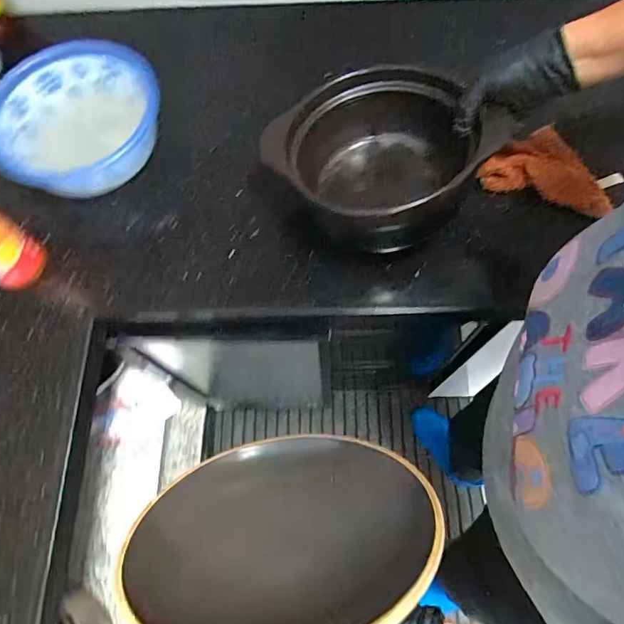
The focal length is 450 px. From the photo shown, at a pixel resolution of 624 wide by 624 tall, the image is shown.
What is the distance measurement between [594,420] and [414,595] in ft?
0.447

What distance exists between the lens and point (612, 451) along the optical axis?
21.4 cm

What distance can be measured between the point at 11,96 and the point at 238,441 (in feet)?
3.016

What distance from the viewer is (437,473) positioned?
1181mm

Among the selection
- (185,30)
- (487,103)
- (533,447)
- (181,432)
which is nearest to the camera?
(533,447)

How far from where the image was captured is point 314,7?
790 millimetres

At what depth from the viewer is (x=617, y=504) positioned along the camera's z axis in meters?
0.203

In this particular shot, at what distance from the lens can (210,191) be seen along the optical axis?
2.249ft

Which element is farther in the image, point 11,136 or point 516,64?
point 11,136

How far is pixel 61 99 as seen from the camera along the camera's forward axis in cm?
69.6

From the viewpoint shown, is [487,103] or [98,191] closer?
[487,103]

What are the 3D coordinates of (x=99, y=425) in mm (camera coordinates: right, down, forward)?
(-431, 231, 911)

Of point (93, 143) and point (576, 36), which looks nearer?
point (576, 36)

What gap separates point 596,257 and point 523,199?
387mm

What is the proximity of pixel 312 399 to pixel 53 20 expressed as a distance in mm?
969

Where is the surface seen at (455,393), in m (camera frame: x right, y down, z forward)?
(0.397, 0.227, 1.228)

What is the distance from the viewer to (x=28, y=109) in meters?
0.683

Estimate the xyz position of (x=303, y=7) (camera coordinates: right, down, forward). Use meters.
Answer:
(-0.014, -0.519, 0.786)

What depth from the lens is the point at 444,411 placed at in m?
1.240

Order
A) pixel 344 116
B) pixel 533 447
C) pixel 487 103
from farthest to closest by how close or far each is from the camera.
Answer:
pixel 344 116, pixel 487 103, pixel 533 447

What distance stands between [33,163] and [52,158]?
0.028 meters

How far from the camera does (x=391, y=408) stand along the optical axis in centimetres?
124.5

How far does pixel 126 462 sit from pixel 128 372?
0.625ft
